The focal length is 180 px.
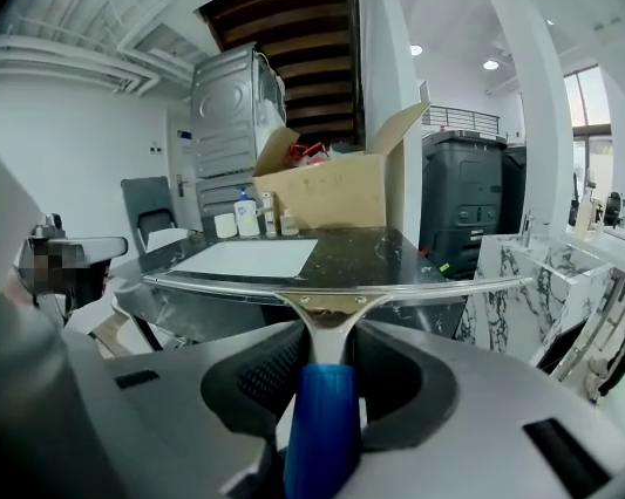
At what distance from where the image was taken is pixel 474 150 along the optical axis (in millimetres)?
718

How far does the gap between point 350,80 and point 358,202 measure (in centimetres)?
192.0

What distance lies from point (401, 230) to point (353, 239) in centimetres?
48.9

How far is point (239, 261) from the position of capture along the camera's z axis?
0.49 m

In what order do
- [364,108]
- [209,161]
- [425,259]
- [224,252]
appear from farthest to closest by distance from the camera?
[364,108] → [209,161] → [224,252] → [425,259]

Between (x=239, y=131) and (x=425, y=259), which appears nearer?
(x=425, y=259)

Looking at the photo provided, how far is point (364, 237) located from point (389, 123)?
68.1 centimetres

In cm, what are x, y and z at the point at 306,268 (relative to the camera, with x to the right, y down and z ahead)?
(-1.4, 4.5, 41.0)

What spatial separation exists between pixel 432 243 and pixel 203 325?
1227mm

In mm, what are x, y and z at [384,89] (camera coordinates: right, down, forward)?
(488, -1129, 902)

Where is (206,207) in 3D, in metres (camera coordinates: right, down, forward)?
(-0.726, -0.271, 1.110)

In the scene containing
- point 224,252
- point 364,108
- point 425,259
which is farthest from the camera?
point 364,108

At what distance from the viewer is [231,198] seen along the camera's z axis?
3.450 feet

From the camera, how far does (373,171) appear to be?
597mm

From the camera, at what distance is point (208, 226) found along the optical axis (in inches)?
45.94

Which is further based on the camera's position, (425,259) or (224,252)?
(224,252)

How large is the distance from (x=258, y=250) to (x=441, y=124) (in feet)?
21.45

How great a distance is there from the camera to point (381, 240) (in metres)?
0.54

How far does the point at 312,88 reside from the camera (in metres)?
1.57

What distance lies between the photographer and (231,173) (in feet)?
3.27

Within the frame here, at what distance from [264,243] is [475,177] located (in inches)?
48.87

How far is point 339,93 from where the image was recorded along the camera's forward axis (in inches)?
61.42

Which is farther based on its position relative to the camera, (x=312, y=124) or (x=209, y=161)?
(x=312, y=124)
